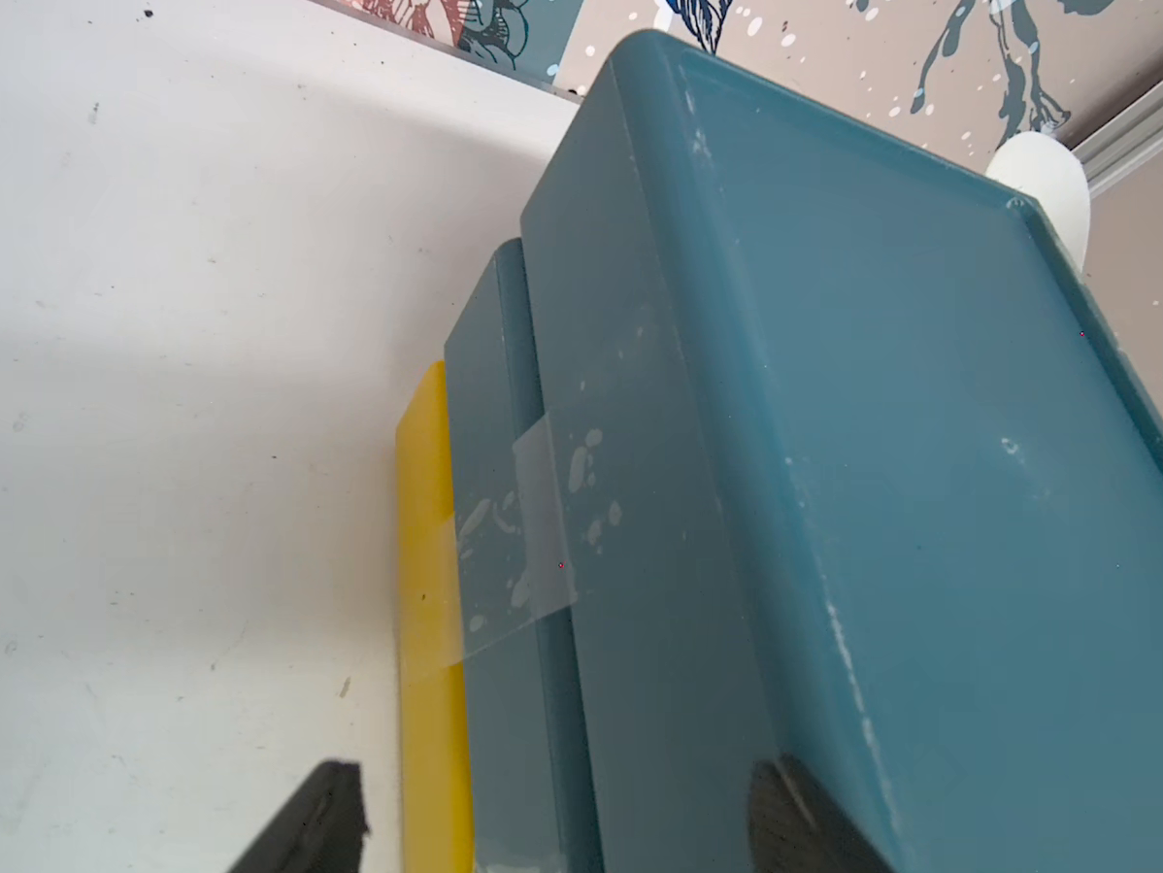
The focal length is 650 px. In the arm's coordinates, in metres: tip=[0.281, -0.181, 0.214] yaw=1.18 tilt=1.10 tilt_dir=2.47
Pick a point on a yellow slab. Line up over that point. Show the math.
Yellow slab: at (439, 816)
Going straight down, the gripper lands at: (310, 824)
Error right in the picture ≈ 0.035 m
Error up in the picture ≈ 0.001 m
Picture right, in the arm's axes = (cos(yaw), sin(yaw)) = (cos(1.18), sin(1.18)) = (0.381, 0.925)
Picture up, in the arm's axes = (-sin(yaw), cos(yaw)) = (-0.925, 0.381)
Move = error right * picture right + error up * picture up = 0.035 * (0.381, 0.925) + 0.001 * (-0.925, 0.381) = (0.012, 0.033) m
Goal = tip + move = (0.281, -0.181) + (0.012, 0.033) = (0.293, -0.148) m
Length of the move = sqrt(0.012^2 + 0.033^2) = 0.035 m
Lined up already (within 0.02 m)? 0.035 >= 0.02, so no
